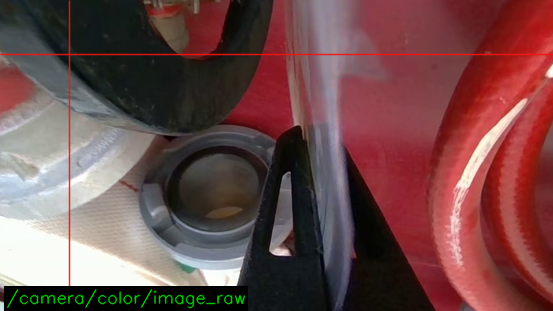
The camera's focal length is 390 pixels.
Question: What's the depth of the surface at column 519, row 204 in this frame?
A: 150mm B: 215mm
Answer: A

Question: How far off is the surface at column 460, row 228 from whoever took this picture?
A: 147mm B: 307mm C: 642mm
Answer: A

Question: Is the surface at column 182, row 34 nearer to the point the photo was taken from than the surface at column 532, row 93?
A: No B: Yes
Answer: A

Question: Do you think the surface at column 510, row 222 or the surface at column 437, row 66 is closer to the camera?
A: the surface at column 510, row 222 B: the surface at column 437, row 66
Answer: A

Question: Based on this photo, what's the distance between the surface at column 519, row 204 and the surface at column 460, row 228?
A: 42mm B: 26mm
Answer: B

